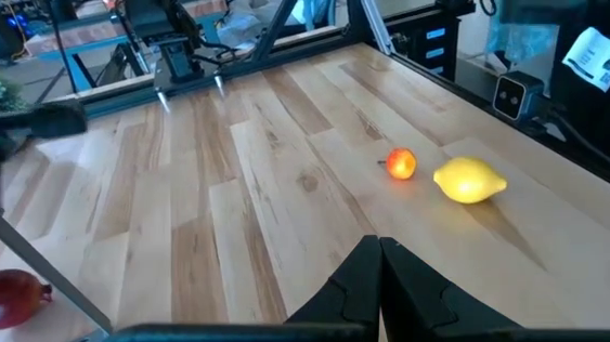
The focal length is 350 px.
Which is more close to camera, the small orange fruit at (402, 158) or the yellow lemon at (467, 179)?
Answer:
the yellow lemon
How wide is the small orange fruit at (402, 158) where the fingers would close on it in meters?
Answer:
~0.032 metres
Can the hand, opened 0.07 metres, get around the yellow lemon at (467, 179)? True or false?
Answer:
true
Can you tell how far the pomegranate at (22, 292) is from the camera in meters?
Answer:
~0.292 metres
What is the true 3D distance from the small orange fruit at (402, 158) to the yellow lemon at (467, 179) in meters?
Answer:
~0.075 metres
